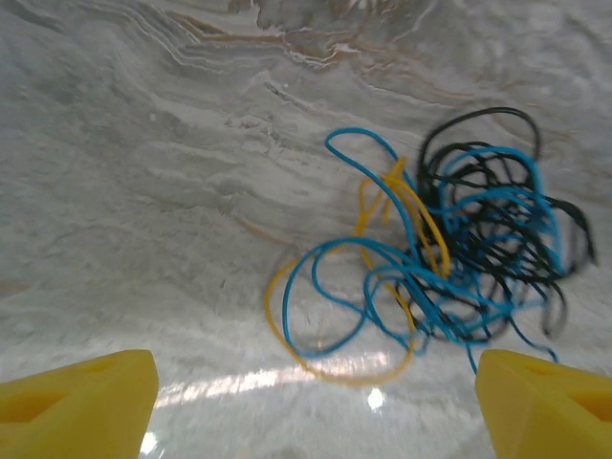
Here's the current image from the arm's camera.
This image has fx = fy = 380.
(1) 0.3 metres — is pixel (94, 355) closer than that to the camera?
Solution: yes
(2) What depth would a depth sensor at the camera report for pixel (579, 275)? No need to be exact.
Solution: 0.21 metres
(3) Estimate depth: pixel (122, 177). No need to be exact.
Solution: 0.14 metres
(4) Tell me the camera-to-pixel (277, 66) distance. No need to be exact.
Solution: 0.15 metres
